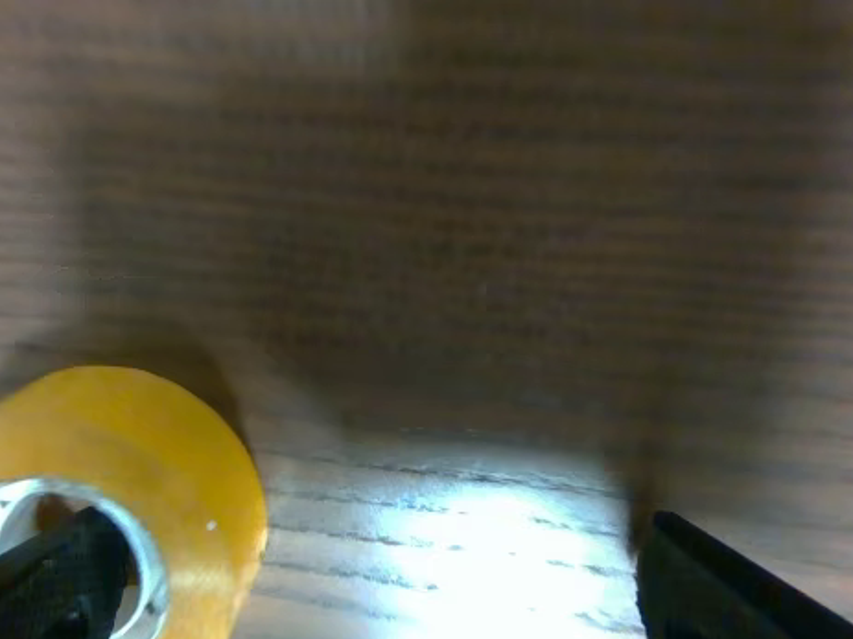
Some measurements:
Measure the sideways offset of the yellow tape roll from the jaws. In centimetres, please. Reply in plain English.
To line the gripper up with the yellow tape roll, it needs to move 3.7 cm left.
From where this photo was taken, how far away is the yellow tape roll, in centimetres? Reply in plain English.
The estimated depth of the yellow tape roll from the camera is 8.5 cm.
